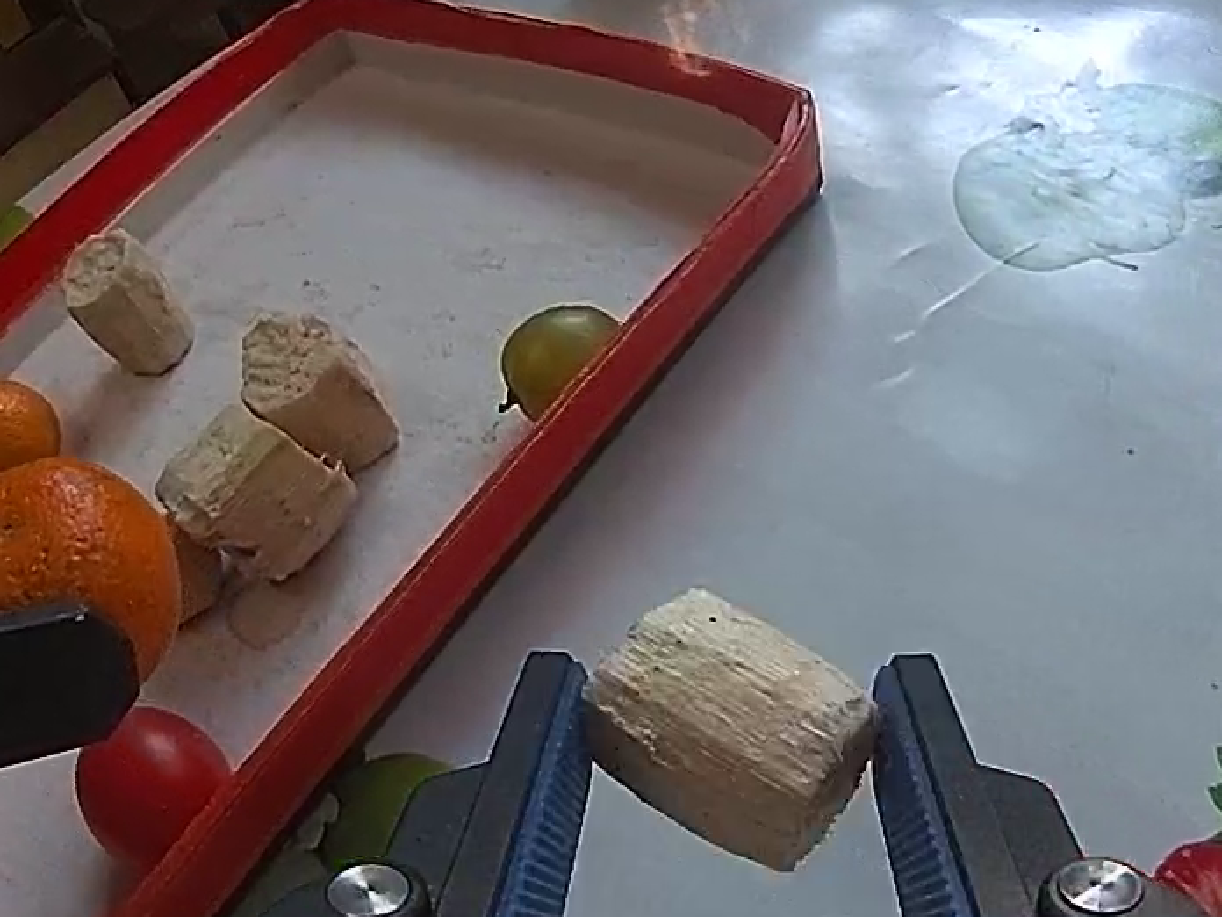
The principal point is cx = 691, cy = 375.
[request] Write the position of the rough beige chunk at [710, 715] relative to the camera as x, y, z, in cm, using the axes x right, y down, z forward.
[reply] (-0.1, 3.3, 11.1)
